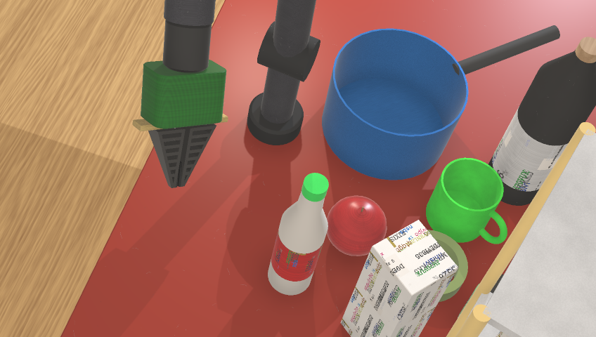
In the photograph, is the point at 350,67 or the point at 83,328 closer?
the point at 83,328

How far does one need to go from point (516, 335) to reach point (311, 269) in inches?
29.22

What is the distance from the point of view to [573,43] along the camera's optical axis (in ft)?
5.531

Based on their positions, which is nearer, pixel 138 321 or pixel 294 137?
pixel 138 321

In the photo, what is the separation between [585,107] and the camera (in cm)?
128.9

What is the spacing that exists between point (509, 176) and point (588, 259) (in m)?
0.846

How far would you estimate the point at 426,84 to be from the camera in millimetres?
1547

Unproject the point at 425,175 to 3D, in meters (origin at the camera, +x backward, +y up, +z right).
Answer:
(-1.485, -0.010, 0.191)

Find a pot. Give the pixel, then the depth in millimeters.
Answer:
(402, 99), 1557 millimeters

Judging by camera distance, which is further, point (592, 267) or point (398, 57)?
point (398, 57)

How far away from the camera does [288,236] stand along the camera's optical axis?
122.8 cm

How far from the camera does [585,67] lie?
4.128 feet

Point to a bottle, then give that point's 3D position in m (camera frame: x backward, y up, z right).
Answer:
(546, 122), at (-1.319, 0.061, 0.330)

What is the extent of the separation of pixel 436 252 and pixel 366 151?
0.967ft

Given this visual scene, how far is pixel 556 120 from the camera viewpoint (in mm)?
1308

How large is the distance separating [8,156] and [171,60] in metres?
1.679

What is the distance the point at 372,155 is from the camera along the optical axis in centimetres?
142.6

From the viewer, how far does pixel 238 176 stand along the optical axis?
143.6cm

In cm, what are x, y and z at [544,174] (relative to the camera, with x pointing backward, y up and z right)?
(-141.3, -0.9, 35.1)
